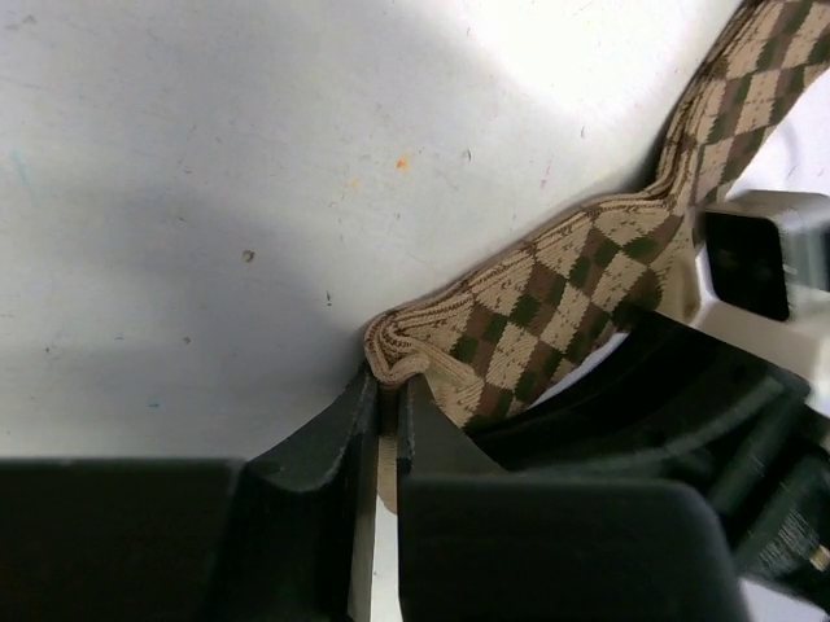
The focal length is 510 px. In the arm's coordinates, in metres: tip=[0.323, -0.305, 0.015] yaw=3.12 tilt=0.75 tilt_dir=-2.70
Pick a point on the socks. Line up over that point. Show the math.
Socks: at (428, 357)
Where the gripper would land: (379, 363)
Error right in the image ≈ 0.010 m
Error up in the image ≈ 0.004 m
Image right, in the arm's axes = (cos(yaw), sin(yaw)) = (cos(3.12), sin(3.12)) = (-1.000, 0.022)
Image up, in the arm's axes = (-sin(yaw), cos(yaw)) = (-0.022, -1.000)
Move = error right · image right + error up · image up = 0.010 · (-1.000, 0.022) + 0.004 · (-0.022, -1.000) = (-0.010, -0.004) m
Goal = tip + move = (0.323, -0.305) + (-0.010, -0.004) = (0.313, -0.309) m
Distance to move = √((-0.010)² + (-0.004)²) = 0.011 m
Lined up already (within 0.02 m)? 0.011 < 0.02, so yes
